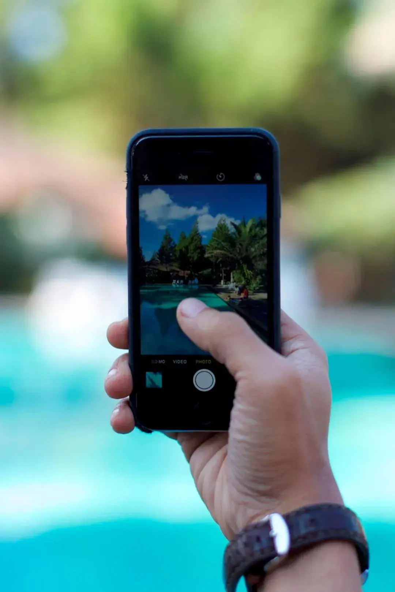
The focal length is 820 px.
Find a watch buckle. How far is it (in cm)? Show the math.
Pixel: (278, 538)
Endpoints: (278, 513), (278, 563)
Size in the image = 563 − 513 = 50 px
Actual size ≈ 2.0 cm
Depth = focal length × actual size / size in the image = 820 × 2.0 / 50 = 32.8 cm
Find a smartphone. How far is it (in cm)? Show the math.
Pixel: (197, 258)
Endpoints: (176, 429), (214, 131)
Size in the image = √((214 − 176)² + (429 − 131)²) = 300 px
Actual size ≈ 14.4 cm
Depth = focal length × actual size / size in the image = 820 × 14.4 / 300 = 39.4 cm
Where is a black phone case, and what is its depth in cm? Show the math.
Pixel: (275, 224)
Endpoints: (150, 433), (216, 129)
Size in the image = √((216 − 150)² + (433 − 129)²) = 311 px
Actual size ≈ 14.7 cm
Depth = focal length × actual size / size in the image = 820 × 14.7 / 311 = 38.8 cm
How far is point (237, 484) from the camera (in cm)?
36.8
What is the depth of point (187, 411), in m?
0.391
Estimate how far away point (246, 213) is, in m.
0.389
